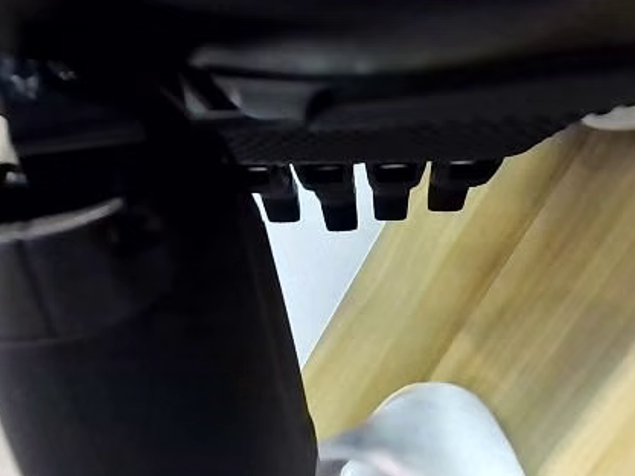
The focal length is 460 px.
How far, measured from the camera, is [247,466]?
6.2 centimetres

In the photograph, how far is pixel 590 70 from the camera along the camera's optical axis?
55 millimetres

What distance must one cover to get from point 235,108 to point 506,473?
0.112 m

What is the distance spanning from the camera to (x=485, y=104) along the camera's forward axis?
2.38 inches

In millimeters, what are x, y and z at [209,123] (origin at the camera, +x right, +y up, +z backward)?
(-15, 16, -67)

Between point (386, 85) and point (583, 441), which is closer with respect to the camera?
point (386, 85)

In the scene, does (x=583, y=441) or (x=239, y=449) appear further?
(x=583, y=441)

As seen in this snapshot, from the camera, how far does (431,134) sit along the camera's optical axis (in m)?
0.074

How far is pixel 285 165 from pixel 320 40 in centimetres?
3.5

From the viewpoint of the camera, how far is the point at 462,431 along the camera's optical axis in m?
0.131

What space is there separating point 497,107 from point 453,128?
0.43 inches

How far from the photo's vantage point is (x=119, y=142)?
0.178 ft

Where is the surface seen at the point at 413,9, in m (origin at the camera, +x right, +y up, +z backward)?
(0.010, 0.024, -0.050)

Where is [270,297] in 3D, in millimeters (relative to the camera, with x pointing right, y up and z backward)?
(-7, -9, -68)

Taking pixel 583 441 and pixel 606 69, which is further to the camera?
pixel 583 441

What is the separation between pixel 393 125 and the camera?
0.226 feet

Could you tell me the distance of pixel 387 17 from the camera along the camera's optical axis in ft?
0.169

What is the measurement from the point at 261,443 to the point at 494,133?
0.059 metres

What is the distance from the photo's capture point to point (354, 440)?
0.147 metres

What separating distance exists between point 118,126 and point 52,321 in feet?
0.075
